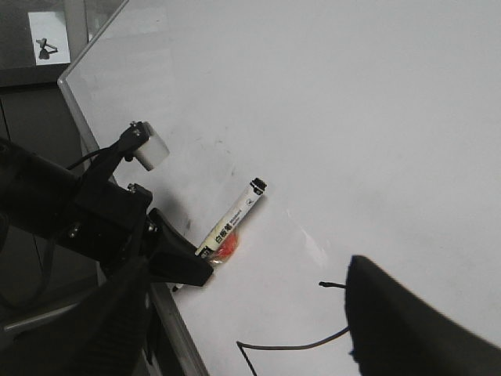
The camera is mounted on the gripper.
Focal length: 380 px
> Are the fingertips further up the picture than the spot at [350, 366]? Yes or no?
Yes.
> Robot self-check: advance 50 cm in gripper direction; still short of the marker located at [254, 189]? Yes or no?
No.
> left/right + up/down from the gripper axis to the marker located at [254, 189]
0.4 cm right, then 6.6 cm down.
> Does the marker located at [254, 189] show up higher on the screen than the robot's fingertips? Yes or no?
Yes.
